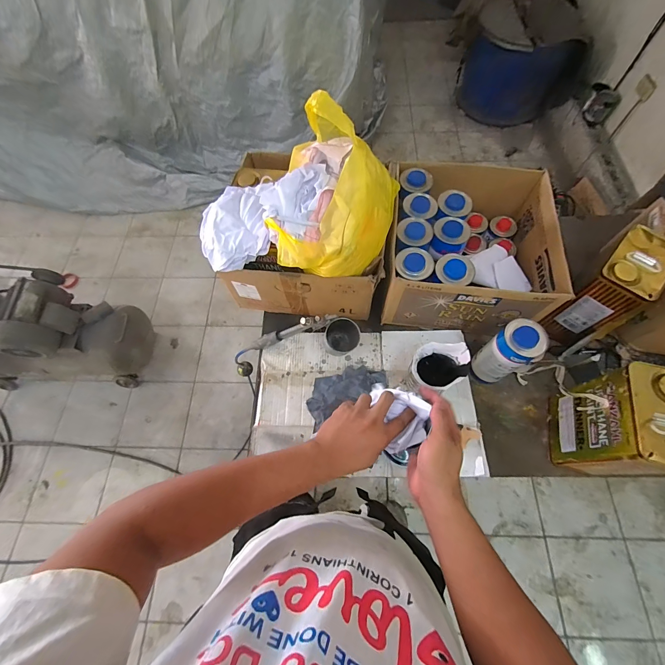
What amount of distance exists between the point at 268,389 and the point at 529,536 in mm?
1205

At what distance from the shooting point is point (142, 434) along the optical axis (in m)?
1.40

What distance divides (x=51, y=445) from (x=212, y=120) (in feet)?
5.78

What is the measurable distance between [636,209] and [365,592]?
105.3 cm

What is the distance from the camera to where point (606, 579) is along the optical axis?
116.9 centimetres

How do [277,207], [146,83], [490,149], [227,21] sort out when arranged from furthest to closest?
[490,149] > [146,83] > [227,21] > [277,207]

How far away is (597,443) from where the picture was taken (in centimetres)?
57.9

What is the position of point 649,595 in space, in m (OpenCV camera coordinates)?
(1.166, 0.968, 1.157)

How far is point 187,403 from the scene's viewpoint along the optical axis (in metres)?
1.45

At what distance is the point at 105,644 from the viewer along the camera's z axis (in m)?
0.22

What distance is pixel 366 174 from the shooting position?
598mm

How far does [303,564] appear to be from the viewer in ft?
1.08

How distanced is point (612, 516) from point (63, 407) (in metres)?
2.34

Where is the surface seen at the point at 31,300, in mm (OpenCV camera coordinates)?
(-968, -104, 1011)

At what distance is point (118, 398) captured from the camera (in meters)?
1.45

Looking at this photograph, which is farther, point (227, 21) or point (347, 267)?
point (227, 21)

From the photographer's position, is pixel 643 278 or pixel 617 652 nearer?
pixel 643 278

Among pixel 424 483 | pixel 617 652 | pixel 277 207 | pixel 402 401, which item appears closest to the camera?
pixel 424 483

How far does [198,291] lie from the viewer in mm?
1688

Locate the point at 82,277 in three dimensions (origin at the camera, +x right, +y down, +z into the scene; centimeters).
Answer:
(-134.9, -30.0, 170.0)

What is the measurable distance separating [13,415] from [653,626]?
2.67m

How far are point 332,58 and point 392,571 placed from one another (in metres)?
1.95

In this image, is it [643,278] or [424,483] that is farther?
[643,278]
